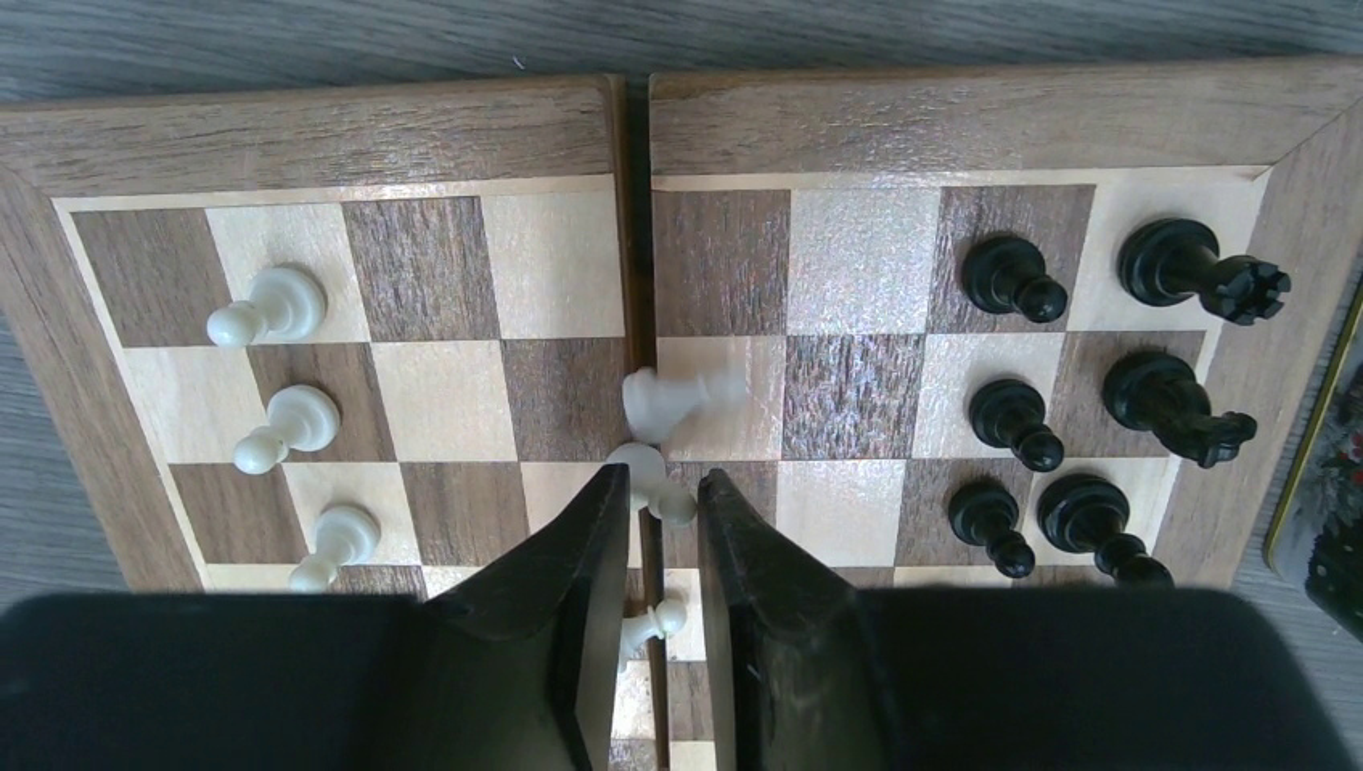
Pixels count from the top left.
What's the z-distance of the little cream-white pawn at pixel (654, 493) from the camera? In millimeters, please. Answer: 157 millimeters
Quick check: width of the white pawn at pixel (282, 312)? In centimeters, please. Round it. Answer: 2 centimeters
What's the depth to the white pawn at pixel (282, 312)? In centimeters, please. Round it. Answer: 14 centimeters
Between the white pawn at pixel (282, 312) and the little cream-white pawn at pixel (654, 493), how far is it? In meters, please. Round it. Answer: 0.09 meters
